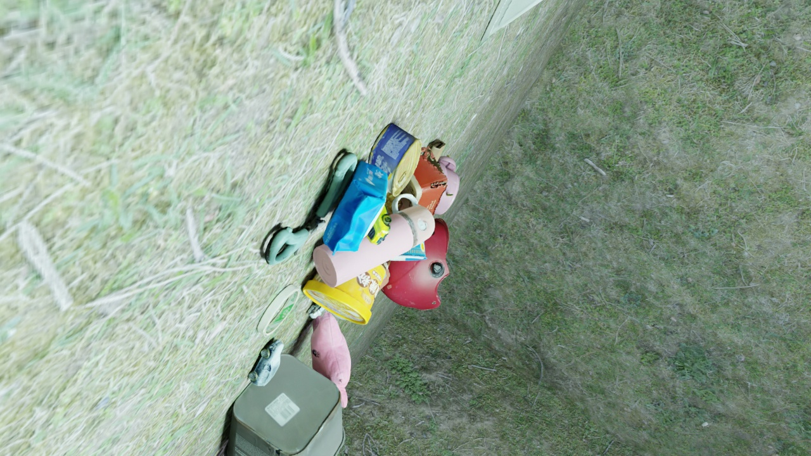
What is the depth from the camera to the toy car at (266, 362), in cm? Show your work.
Edges: (279, 340), (256, 385)
Actual size parallel to the image plane ≈ 8.5 cm
Size in the image = √((279 − 256)² + (385 − 340)²) = 51 px
Focal length ≈ 580 px
Distance = focal length × actual size ÷ size in the image = 580 × 8.5 ÷ 51 = 96.7 cm
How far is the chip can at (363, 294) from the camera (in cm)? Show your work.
Edges: (384, 263), (355, 323)
Actual size parallel to the image plane ≈ 14.8 cm
Size in the image = √((384 − 355)² + (323 − 263)²) = 67 px
Distance = focal length × actual size ÷ size in the image = 580 × 14.8 ÷ 67 = 128.1 cm
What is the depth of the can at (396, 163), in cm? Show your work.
Edges: (420, 142), (388, 191)
Actual size parallel to the image plane ≈ 8.8 cm
Size in the image = √((420 − 388)² + (191 − 142)²) = 59 px
Distance = focal length × actual size ÷ size in the image = 580 × 8.8 ÷ 59 = 86.5 cm
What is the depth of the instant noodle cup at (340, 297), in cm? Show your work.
Edges: (302, 291), (389, 275)
Actual size parallel to the image plane ≈ 14.5 cm
Size in the image = √((389 − 302)² + (291 − 275)²) = 88 px
Distance = focal length × actual size ÷ size in the image = 580 × 14.5 ÷ 88 = 95.6 cm
